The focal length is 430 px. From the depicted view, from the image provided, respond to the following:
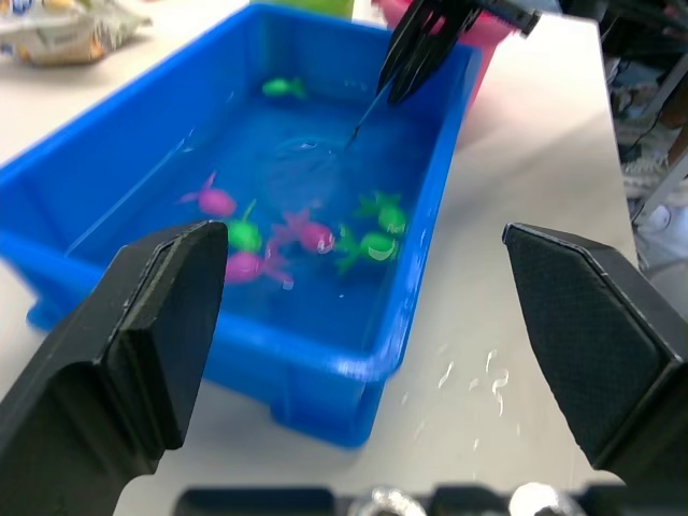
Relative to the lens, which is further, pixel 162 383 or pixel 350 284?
pixel 350 284

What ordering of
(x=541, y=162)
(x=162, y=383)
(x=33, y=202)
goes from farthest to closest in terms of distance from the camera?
(x=541, y=162) > (x=33, y=202) > (x=162, y=383)

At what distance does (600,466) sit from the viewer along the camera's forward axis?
6.7 cm

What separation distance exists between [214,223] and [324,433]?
0.474ft

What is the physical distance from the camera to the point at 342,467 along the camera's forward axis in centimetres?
19.5

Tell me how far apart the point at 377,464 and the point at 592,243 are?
6.29 inches

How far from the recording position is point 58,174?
0.21 meters

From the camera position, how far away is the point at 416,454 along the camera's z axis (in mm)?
203

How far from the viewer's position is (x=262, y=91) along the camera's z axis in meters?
0.38

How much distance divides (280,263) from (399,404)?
10.2cm

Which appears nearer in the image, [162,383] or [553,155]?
[162,383]

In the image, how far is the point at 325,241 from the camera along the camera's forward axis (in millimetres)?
257

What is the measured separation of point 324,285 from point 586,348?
7.09 inches

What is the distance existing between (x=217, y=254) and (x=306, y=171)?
8.96 inches

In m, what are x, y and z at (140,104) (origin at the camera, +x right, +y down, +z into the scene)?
(-0.119, -0.088, 0.248)

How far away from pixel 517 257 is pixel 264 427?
155mm

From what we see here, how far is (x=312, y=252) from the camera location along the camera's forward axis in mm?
255

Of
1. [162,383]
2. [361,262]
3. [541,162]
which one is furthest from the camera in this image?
[541,162]

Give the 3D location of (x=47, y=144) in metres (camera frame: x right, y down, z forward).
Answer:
(-0.142, -0.053, 0.203)

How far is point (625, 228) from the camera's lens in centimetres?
34.2

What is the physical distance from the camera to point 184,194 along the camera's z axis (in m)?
0.28

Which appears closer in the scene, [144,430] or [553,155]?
[144,430]

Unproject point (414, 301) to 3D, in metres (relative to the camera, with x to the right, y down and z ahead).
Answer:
(0.030, 0.019, 0.176)
